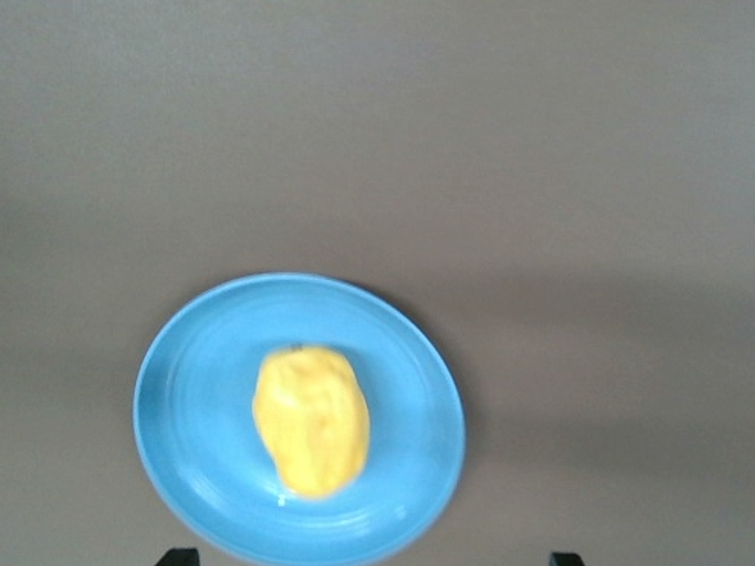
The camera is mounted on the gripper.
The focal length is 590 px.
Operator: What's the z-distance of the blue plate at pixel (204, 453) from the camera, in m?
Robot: Approximately 0.373 m.
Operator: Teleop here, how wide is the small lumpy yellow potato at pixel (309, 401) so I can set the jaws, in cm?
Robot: 5.8 cm
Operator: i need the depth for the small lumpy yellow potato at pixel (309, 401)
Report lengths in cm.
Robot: The small lumpy yellow potato at pixel (309, 401) sits about 31.2 cm away.
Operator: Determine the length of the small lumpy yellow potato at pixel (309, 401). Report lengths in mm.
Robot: 83 mm end to end.
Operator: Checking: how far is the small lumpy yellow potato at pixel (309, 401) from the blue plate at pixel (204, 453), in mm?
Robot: I get 107 mm.
